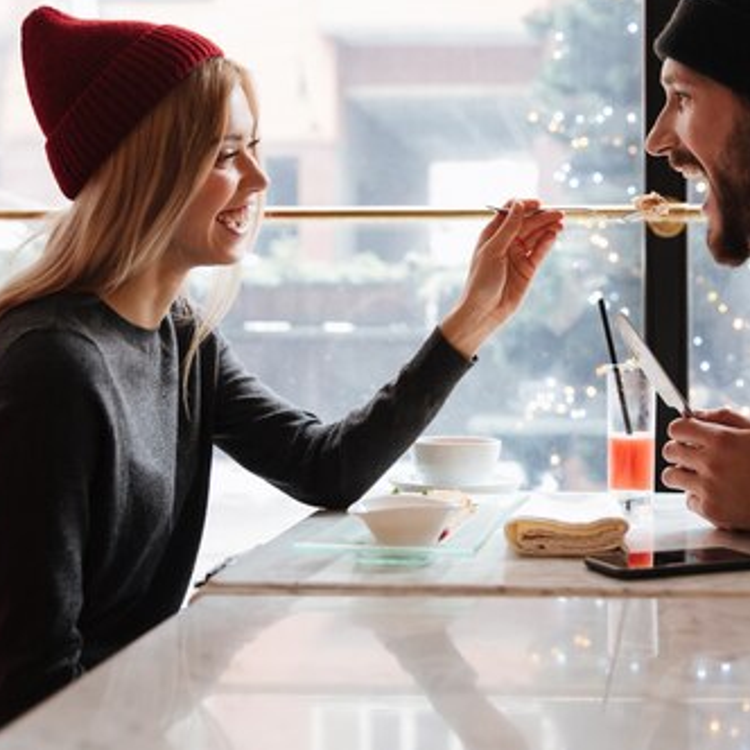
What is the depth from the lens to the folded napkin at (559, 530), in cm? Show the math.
Edge pixels: (503, 530), (629, 524)
Real size across the line of sight ~ 11.9 cm
Size in pixels = sqrt((629 - 503)**2 + (530 - 524)**2) = 126 px
Focal length ~ 1340 px
Depth = focal length * real size / size in pixels = 1340 * 11.9 / 126 = 126.6 cm
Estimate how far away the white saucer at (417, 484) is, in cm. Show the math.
Edge pixels: (391, 485), (523, 480)
Real size across the line of sight ~ 16.2 cm
Size in pixels = sqrt((523 - 391)**2 + (485 - 480)**2) = 132 px
Depth = focal length * real size / size in pixels = 1340 * 16.2 / 132 = 164.5 cm
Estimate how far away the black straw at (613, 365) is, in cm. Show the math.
Edge pixels: (600, 296), (630, 434)
Real size across the line of sight ~ 17.3 cm
Size in pixels = sqrt((630 - 600)**2 + (434 - 296)**2) = 141 px
Depth = focal length * real size / size in pixels = 1340 * 17.3 / 141 = 164.4 cm
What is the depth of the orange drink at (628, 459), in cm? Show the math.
Edge pixels: (634, 432), (634, 493)
Real size across the line of sight ~ 7.3 cm
Size in pixels = 493 - 432 = 61 px
Depth = focal length * real size / size in pixels = 1340 * 7.3 / 61 = 160.4 cm
